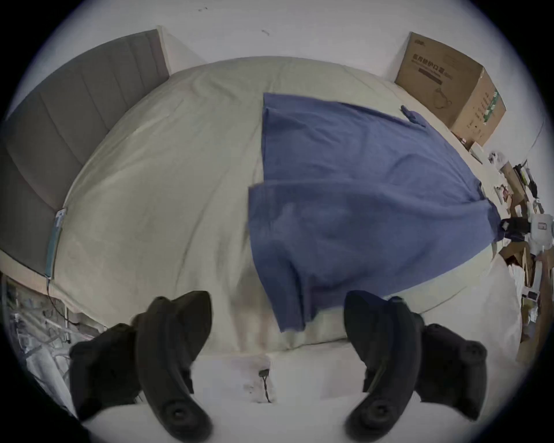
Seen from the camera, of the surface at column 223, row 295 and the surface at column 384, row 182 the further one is the surface at column 384, row 182.
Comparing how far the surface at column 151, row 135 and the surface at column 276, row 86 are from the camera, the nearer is the surface at column 151, row 135.
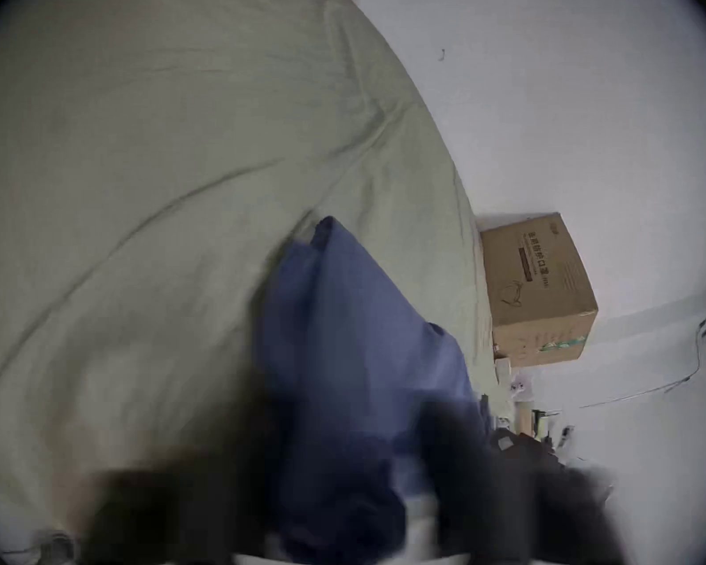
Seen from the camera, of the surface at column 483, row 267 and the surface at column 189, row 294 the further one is the surface at column 483, row 267.
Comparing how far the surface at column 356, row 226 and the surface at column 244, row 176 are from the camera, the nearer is the surface at column 244, row 176.
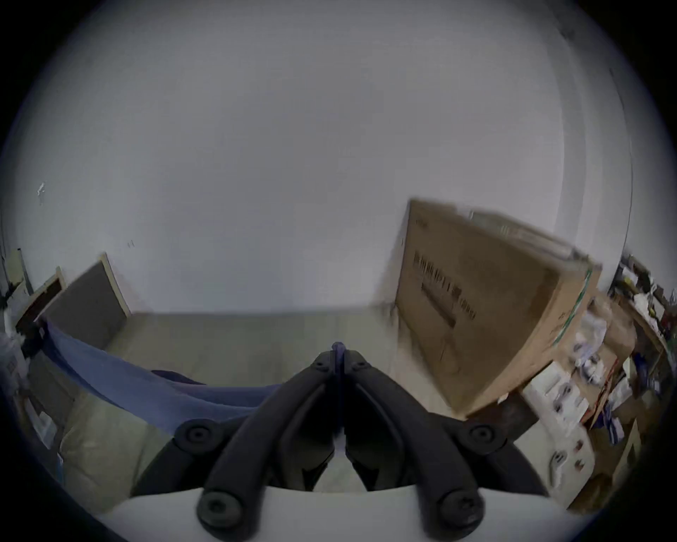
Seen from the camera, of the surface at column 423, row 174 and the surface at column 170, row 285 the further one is the surface at column 170, row 285.
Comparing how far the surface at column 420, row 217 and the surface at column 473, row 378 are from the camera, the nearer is the surface at column 473, row 378.
